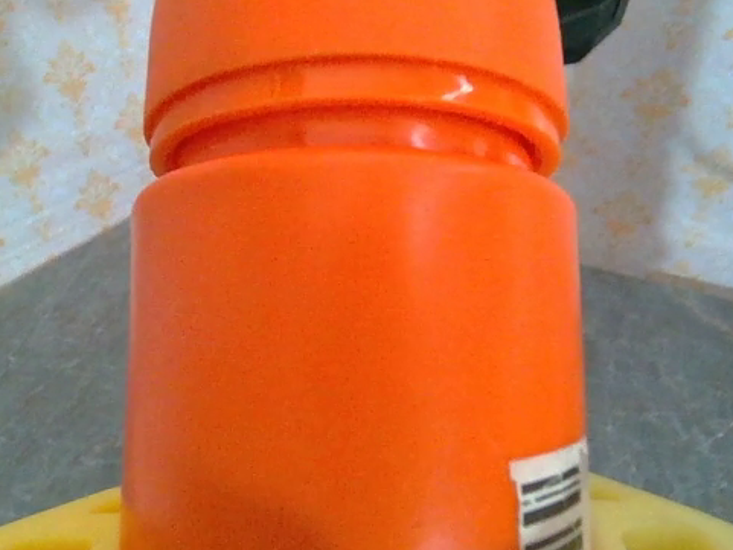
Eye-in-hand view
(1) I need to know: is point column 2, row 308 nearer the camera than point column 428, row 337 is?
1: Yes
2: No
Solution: 2
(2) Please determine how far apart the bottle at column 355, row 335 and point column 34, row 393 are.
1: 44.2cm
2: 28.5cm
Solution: 1
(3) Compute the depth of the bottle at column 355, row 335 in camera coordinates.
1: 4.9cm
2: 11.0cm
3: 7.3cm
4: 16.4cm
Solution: 1
